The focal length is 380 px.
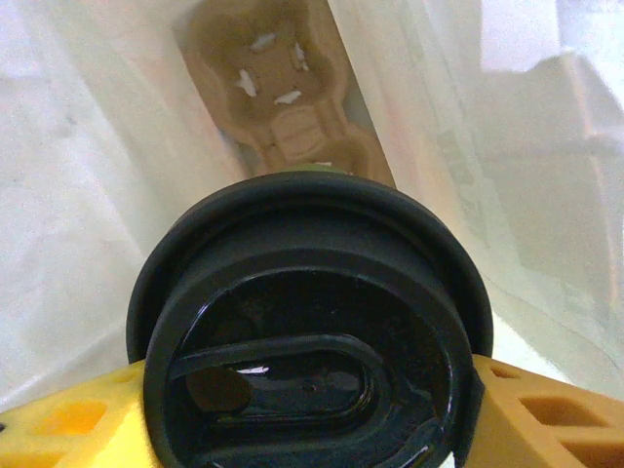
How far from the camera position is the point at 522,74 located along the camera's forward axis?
30.0 centimetres

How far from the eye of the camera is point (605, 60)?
0.294 meters

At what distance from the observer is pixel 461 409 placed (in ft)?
0.278

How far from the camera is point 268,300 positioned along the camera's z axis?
7.8 cm

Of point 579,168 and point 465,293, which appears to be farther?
point 579,168

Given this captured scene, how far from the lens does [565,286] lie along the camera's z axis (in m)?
0.339

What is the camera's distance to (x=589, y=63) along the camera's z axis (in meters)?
0.295

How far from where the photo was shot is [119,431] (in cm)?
6.7

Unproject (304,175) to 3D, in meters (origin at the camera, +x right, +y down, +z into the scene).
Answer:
(-0.001, -0.013, 0.082)

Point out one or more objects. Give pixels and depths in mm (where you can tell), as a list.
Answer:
- takeout coffee (312,332): 80 mm
- brown pulp carrier (278,87)

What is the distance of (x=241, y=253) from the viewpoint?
2.85 inches

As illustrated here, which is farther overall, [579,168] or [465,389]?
[579,168]

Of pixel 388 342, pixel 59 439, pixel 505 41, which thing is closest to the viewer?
pixel 59 439

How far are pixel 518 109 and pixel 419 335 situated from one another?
296mm

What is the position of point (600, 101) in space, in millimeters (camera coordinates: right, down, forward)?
(232, -106, 301)

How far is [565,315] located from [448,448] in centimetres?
33.1

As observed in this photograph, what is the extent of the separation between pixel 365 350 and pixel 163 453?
48 mm

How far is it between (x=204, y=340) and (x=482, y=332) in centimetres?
6.7
